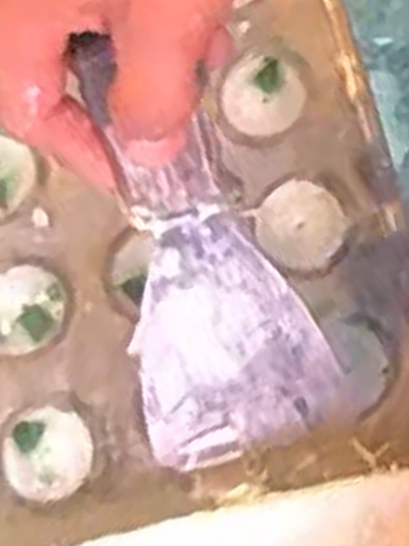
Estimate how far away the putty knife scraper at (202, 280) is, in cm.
41.5
